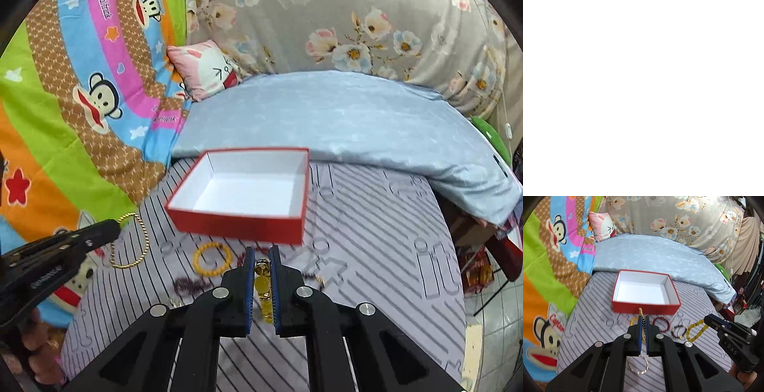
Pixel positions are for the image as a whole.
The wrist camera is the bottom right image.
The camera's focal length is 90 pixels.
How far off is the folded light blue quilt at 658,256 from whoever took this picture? 63.9 centimetres
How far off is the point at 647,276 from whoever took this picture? 42.4 centimetres
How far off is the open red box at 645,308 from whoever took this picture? 29.5 centimetres
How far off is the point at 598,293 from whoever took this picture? 35.4 centimetres
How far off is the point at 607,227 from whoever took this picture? 71.6 centimetres
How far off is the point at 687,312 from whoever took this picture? 35.7 centimetres
